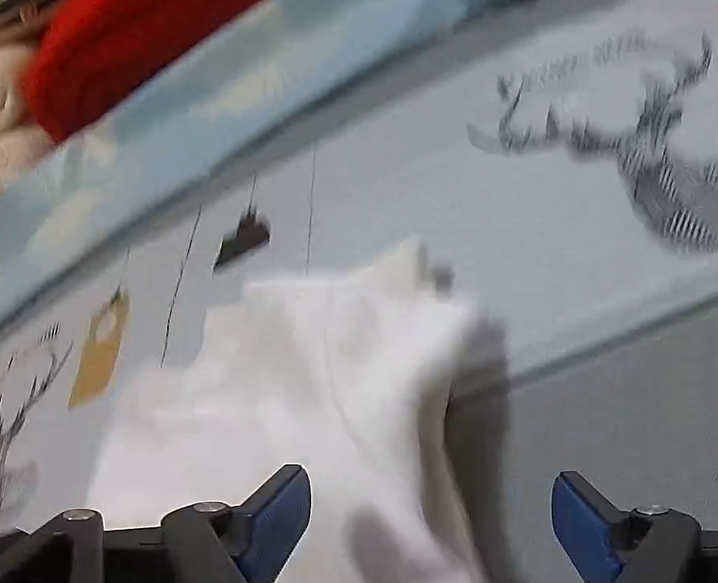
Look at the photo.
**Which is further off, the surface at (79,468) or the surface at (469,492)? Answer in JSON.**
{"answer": "surface at (79,468)"}

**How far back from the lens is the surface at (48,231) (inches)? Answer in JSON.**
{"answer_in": 29.6}

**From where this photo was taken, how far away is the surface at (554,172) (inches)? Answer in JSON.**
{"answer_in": 13.6}

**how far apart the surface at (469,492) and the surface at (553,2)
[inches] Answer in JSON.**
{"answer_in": 18.1}

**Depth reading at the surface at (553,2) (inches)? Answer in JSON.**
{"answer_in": 19.5}

